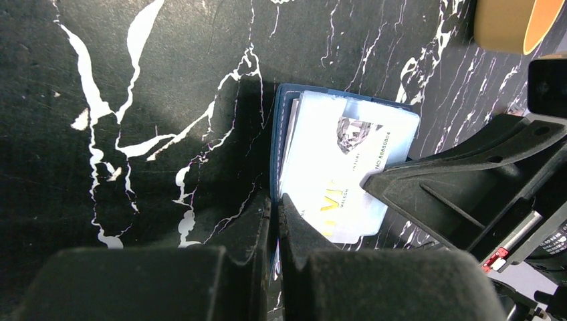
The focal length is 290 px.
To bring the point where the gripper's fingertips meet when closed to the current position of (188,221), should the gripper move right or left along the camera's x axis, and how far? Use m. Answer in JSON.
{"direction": "left", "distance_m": 0.042}

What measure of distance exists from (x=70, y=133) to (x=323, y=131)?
109 millimetres

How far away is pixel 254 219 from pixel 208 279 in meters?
0.070

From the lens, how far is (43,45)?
84mm

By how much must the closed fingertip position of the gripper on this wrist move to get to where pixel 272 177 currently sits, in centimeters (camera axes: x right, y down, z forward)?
(0.0, -1.1, -1.7)

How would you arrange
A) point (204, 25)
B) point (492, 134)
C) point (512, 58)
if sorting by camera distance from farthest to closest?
point (512, 58) > point (492, 134) > point (204, 25)

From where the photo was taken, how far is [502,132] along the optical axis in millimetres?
196

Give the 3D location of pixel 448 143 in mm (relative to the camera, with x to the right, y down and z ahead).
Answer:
(207, -24, 347)

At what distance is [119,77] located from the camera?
9.9cm

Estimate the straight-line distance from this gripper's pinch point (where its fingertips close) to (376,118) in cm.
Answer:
8.0

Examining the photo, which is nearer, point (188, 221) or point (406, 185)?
point (188, 221)

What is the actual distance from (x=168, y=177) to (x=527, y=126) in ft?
0.728

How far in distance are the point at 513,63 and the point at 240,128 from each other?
44.8cm

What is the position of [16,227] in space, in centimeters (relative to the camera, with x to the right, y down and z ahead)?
(-8.8, 2.2, 9.6)

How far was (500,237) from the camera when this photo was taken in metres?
0.177

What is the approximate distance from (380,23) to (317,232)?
0.488 ft

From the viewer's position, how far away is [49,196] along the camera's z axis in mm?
99

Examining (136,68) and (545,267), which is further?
(545,267)

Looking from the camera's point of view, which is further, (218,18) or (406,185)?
(406,185)

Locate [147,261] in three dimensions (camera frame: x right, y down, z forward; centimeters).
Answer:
(-1.5, 1.1, 3.3)

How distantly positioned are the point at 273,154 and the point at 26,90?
8.7cm

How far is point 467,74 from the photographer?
302 mm

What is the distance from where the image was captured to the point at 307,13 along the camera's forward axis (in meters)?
0.140

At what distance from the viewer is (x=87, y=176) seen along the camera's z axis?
10.5cm

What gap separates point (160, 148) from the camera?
0.118 metres

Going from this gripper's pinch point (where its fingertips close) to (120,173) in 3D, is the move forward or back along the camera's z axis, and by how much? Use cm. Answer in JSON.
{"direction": "back", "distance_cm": 3.8}

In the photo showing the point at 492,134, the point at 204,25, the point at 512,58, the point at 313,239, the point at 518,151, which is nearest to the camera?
the point at 313,239
